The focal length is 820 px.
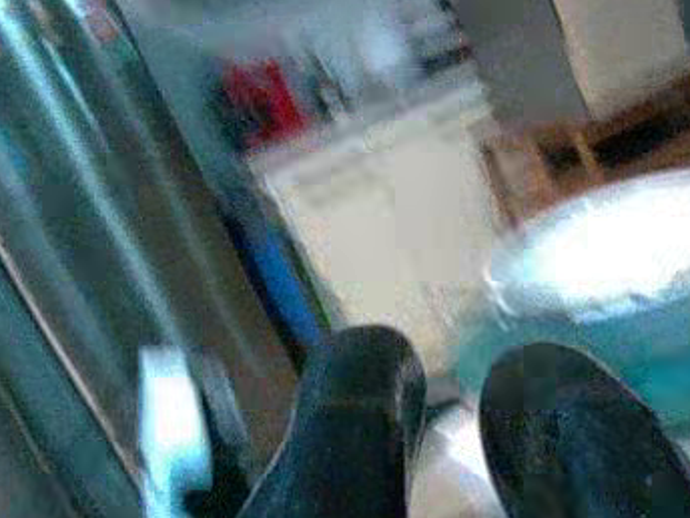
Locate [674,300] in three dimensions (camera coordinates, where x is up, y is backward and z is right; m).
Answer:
(-0.019, -0.373, 0.156)

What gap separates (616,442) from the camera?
68mm

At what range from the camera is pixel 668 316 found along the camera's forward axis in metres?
0.380

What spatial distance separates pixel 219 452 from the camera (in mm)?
253

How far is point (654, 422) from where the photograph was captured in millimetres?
73

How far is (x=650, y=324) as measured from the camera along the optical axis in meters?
0.384

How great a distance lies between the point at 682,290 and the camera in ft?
1.217

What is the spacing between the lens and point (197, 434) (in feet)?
0.814

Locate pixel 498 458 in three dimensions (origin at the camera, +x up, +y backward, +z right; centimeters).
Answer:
(-2.2, -8.7, 1.7)

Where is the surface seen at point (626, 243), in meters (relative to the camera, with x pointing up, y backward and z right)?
(0.009, -0.501, 0.177)

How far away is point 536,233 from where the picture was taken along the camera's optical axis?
523 mm

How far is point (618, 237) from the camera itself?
50.5 centimetres
